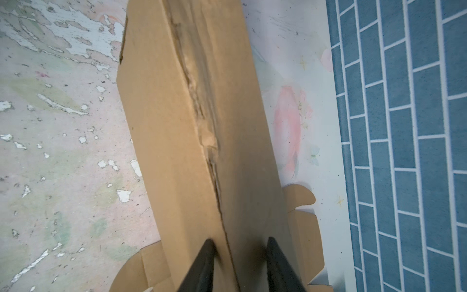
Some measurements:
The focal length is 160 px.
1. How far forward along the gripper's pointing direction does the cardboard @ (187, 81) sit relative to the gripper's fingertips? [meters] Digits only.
0.017
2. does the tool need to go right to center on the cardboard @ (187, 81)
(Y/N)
N
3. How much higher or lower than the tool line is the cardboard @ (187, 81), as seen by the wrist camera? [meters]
0.081 up
